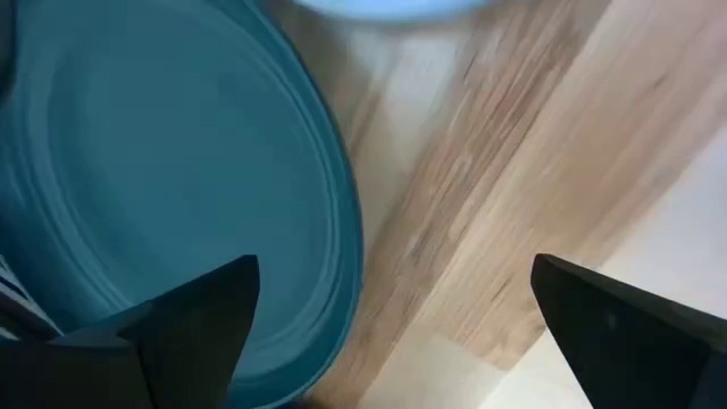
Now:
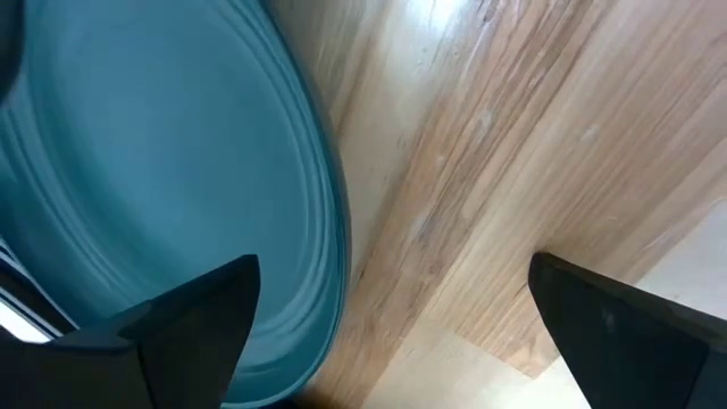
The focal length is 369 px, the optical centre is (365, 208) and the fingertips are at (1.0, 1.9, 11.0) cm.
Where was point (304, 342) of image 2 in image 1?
[312, 348]
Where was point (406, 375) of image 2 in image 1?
[397, 376]
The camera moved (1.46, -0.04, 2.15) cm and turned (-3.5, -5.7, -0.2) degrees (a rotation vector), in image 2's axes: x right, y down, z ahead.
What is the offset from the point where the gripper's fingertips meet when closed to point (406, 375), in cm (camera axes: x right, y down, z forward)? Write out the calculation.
In image 1: (397, 376)
Lens distortion: small
Corrected for the turn = (397, 376) rotated by (3.5, 5.7, 0.2) degrees = (433, 352)
Parallax in x = 433 - 406 = 27 px
Pixels from centre = 433 - 365 = 68 px
Depth = (focal length * move right - pixels from centre * move ahead) / parallax = (369 * 1.46 - 68 * 2.15) / 27 = (538.74 - 146.2) / 27 = 392.54 / 27 = 14.5 cm
Right of the camera = (x - centre x) * depth / focal length = (406 - 365) * 14.5 / 369 = 1.6 cm
Down from the camera = (y - centre y) * depth / focal length = (375 - 208) * 14.5 / 369 = 6.6 cm
From the fingertips = (right, down, depth) - fingertips = (1.6, 6.6, 14.5) - (1.0, 1.9, 11.0) = (0.6, 4.7, 3.5) cm
Is that point where the fingertips would close? no
